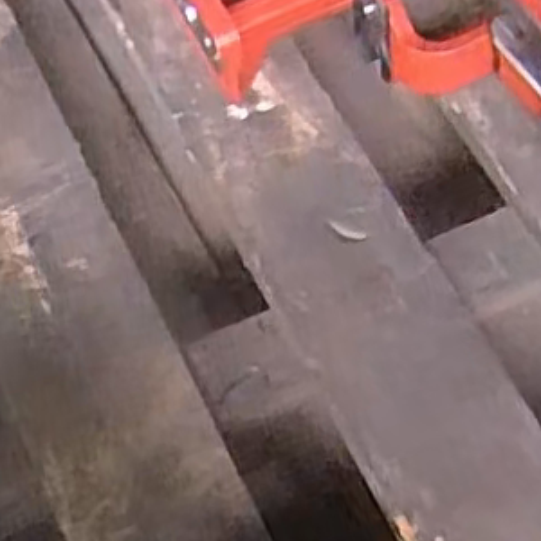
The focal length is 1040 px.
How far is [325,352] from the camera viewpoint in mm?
599

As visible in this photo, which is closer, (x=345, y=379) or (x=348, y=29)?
(x=345, y=379)

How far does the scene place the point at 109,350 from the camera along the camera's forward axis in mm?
599

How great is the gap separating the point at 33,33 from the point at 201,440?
424mm

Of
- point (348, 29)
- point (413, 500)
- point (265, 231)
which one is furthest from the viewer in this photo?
point (348, 29)

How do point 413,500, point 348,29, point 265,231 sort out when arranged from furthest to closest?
point 348,29
point 265,231
point 413,500

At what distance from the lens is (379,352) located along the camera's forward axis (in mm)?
598

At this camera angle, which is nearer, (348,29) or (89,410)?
(89,410)

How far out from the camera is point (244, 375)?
0.613 m

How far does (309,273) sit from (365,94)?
7.49 inches

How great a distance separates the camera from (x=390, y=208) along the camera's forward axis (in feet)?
2.082

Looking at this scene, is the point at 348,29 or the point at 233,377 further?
the point at 348,29

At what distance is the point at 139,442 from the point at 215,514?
0.191 feet

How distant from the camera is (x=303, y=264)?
2.028 ft

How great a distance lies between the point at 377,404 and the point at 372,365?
0.023m

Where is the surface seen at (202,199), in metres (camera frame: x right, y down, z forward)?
(-0.043, -0.045, 0.651)

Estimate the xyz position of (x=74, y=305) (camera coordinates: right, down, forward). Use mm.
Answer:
(-116, 21, 611)

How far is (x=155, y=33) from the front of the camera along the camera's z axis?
68.9 centimetres

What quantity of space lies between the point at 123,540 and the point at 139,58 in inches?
12.31

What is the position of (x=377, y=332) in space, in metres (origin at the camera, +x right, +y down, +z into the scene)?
(0.062, 0.036, 0.602)

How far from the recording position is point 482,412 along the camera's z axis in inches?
23.27

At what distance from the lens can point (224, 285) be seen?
731 mm

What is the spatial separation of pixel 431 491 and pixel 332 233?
0.524 feet
